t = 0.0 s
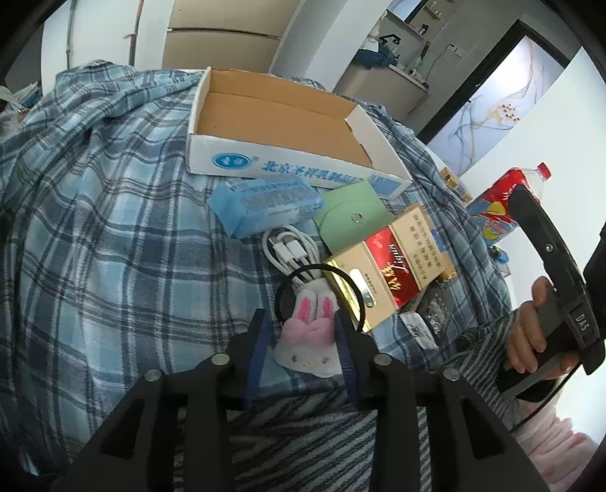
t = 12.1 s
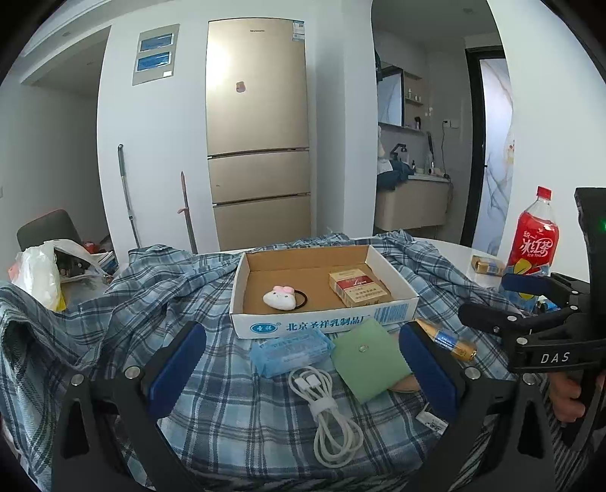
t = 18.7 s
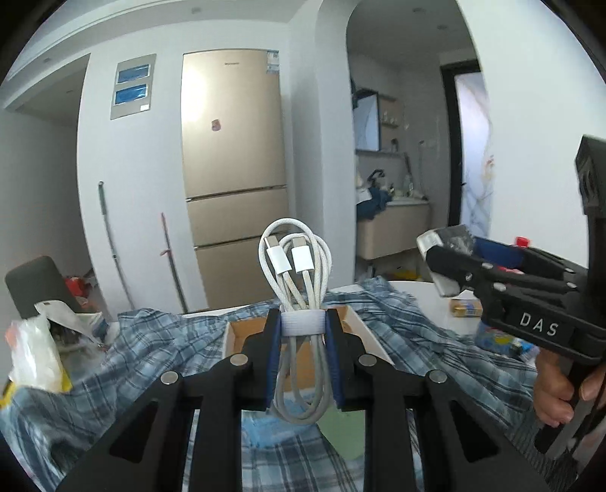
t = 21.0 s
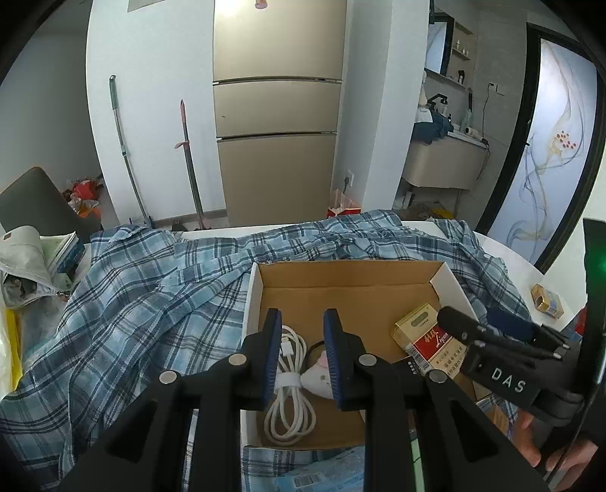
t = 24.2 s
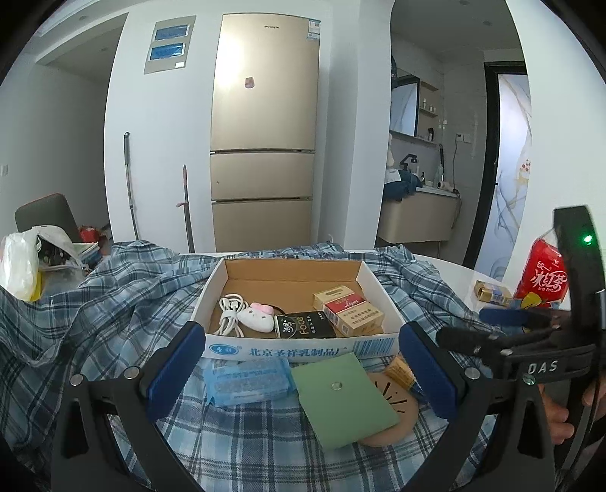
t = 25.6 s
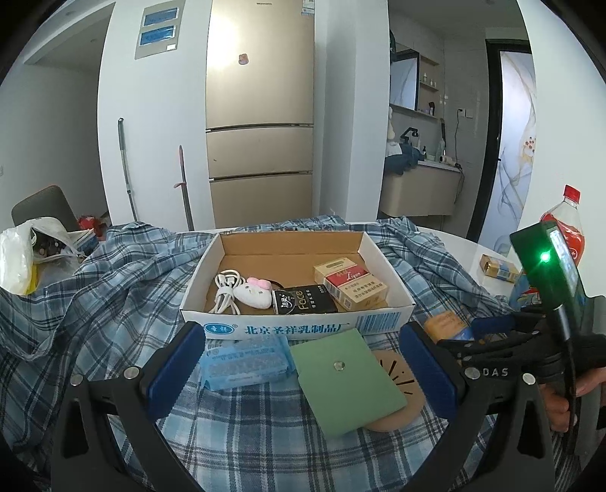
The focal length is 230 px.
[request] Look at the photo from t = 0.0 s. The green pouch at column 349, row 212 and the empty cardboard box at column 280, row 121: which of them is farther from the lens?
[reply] the empty cardboard box
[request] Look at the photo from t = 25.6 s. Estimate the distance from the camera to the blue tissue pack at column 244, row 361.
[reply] ~17.2 centimetres
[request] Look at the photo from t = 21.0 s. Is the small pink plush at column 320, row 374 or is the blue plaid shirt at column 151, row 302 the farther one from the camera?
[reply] the blue plaid shirt
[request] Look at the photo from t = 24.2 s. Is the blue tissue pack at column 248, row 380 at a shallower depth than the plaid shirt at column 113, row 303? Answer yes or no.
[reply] yes
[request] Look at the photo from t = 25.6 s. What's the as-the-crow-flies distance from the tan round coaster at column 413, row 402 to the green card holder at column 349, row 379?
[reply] ~6.1 centimetres
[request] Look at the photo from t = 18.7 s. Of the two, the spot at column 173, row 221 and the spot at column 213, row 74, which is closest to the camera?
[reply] the spot at column 213, row 74
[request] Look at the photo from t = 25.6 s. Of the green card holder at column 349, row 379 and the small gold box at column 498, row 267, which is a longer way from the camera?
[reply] the small gold box
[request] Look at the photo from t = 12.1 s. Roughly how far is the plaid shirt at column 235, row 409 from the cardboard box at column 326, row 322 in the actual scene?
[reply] ~14.4 centimetres
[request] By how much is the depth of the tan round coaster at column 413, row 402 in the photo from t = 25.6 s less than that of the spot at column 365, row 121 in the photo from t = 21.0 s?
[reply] 96.7 centimetres
